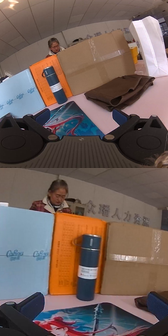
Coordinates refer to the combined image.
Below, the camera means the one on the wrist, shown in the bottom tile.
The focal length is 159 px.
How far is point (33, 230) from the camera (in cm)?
46.4
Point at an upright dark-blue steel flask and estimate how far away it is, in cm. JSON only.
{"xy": [88, 268], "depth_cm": 52.3}
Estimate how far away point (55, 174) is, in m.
3.860
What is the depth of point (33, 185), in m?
3.671
